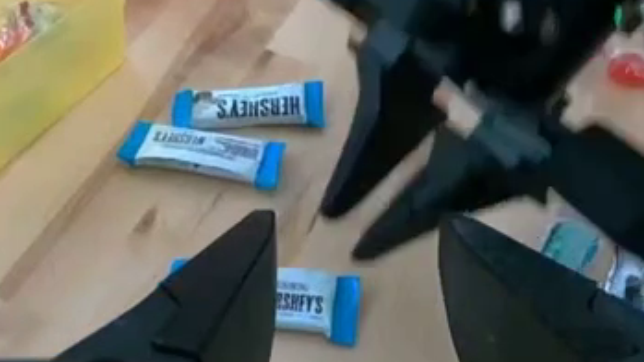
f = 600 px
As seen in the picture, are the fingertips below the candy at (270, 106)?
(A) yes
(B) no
A
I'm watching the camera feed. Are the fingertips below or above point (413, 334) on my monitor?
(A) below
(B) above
B
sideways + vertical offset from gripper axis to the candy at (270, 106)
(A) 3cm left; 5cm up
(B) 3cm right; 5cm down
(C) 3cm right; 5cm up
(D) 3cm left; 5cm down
D
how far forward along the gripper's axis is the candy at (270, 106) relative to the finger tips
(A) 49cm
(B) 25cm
B
